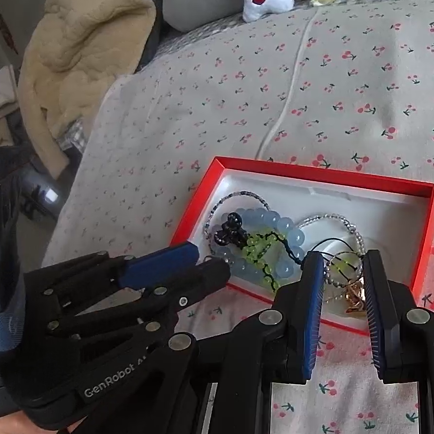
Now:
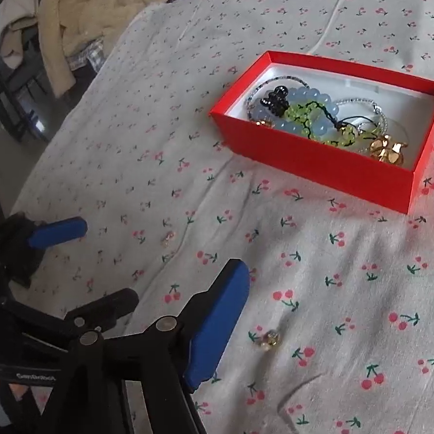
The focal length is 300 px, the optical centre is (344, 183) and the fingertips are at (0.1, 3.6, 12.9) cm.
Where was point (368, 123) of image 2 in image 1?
[342, 247]
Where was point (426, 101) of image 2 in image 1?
[412, 205]
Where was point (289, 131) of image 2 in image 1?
[249, 279]
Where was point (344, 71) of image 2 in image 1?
[305, 177]
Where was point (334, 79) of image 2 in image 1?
[296, 187]
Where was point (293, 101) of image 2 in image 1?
[252, 228]
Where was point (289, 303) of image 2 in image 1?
out of view
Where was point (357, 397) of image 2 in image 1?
out of view
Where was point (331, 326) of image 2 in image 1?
out of view
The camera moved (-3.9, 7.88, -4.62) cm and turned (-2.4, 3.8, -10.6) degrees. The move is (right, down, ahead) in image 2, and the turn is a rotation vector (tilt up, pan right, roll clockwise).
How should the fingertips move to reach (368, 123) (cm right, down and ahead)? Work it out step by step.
Match in image 1: (342, 247)
Lens distortion: small
Corrected for the turn = (342, 247) rotated by (2.4, -3.8, 10.6) degrees = (312, 231)
Parallax in y = 231 - 123 = 108 px
Pixels from centre = 231 - 183 = 48 px
Depth = (focal length * move down - pixels from centre * move ahead) / parallax = (300 * 7.88 - 48 * (-4.62)) / 108 = (2364 - (-221.76)) / 108 = 2585.76 / 108 = 23.9 cm
Right of the camera = (x - centre x) * depth / focal length = (368 - 344) * 23.9 / 300 = 1.9 cm
Down from the camera = (y - centre y) * depth / focal length = (123 - 183) * 23.9 / 300 = -4.8 cm
From the fingertips = (right, down, depth) - fingertips = (1.9, -4.8, 23.9) - (0.1, 3.6, 12.9) = (1.8, -8.4, 11.0) cm
Between the fingers? no
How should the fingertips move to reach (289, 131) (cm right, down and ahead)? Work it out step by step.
Match in image 1: (249, 279)
Lens distortion: large, but it has little effect on this depth
Corrected for the turn = (249, 279) rotated by (2.4, -3.8, 10.6) degrees = (213, 247)
Parallax in y = 247 - 131 = 116 px
Pixels from centre = 247 - 183 = 64 px
Depth = (focal length * move down - pixels from centre * move ahead) / parallax = (300 * 7.88 - 64 * (-4.62)) / 116 = (2364 - (-295.68)) / 116 = 2659.68 / 116 = 22.9 cm
Right of the camera ≈ -4.3 cm
Down from the camera ≈ -4.1 cm
From the fingertips = (right, down, depth) - fingertips = (-4.3, -4.1, 22.9) - (0.1, 3.6, 12.9) = (-4.4, -7.7, 10.0) cm
Between the fingers? no
